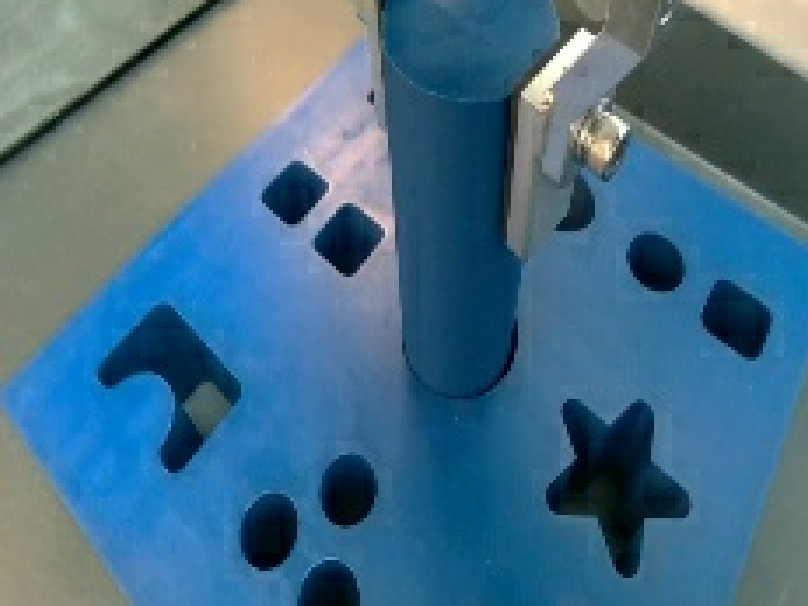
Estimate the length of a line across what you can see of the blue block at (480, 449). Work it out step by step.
Actual span ~ 23.9 cm
Edges: (86, 311), (746, 542)
Span in the image = sqrt((746 - 86)**2 + (542 - 311)**2) = 699 px
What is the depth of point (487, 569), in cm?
16.4
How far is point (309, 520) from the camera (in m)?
0.171
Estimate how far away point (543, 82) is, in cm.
10.7
